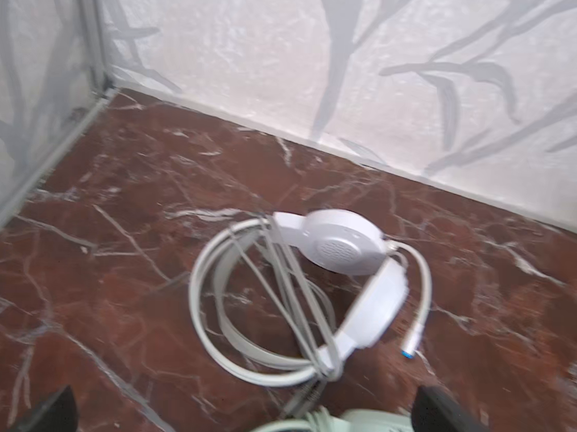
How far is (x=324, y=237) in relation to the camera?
39.6cm

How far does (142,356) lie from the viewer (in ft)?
1.095

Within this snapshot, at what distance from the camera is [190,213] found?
0.447 m

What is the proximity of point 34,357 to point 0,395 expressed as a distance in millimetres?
36

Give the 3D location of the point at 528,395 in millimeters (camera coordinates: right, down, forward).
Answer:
(265, 188, 432)

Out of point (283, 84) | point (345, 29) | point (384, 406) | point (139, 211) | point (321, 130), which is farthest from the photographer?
point (321, 130)

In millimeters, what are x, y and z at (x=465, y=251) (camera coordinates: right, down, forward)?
(249, 48, 539)

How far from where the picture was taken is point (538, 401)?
0.431 meters

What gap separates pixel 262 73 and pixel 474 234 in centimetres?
40.0

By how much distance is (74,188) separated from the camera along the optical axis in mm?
421

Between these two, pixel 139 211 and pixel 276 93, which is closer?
pixel 139 211

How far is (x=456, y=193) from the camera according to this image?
2.135ft

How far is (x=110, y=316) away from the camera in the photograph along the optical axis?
346mm

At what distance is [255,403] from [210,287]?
123mm

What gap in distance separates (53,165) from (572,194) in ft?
2.623

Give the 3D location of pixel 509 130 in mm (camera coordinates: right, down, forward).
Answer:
(324, -121, 569)

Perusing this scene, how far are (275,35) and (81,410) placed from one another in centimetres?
49.5

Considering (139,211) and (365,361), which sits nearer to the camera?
(365,361)

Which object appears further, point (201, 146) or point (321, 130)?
point (321, 130)

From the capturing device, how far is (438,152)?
611 mm

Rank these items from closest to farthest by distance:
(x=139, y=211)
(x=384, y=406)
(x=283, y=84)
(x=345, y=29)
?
(x=384, y=406), (x=139, y=211), (x=345, y=29), (x=283, y=84)

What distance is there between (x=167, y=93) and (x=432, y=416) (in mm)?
612

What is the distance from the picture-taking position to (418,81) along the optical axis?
0.534 m
